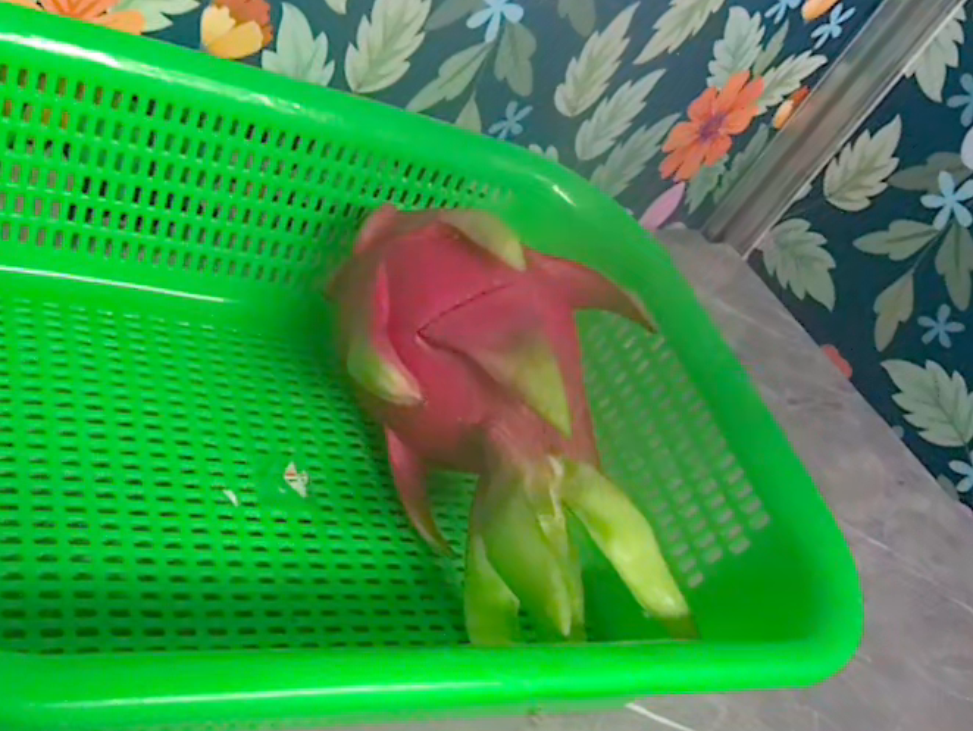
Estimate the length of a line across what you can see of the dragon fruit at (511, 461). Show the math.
Actual span ~ 15.4 cm
Endpoints: (477, 213), (532, 615)
Span in the image = sqrt((532 - 477)**2 + (615 - 213)**2) = 406 px
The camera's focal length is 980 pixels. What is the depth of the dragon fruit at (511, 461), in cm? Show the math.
Depth = focal length * actual span / span in the image = 980 * 15.4 / 406 = 37.2 cm
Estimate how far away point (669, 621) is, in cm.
37.3
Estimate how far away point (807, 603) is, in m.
0.371
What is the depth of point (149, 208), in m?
0.425
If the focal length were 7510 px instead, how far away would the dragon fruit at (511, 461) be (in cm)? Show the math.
Depth = focal length * actual span / span in the image = 7510 * 15.4 / 406 = 284.9 cm
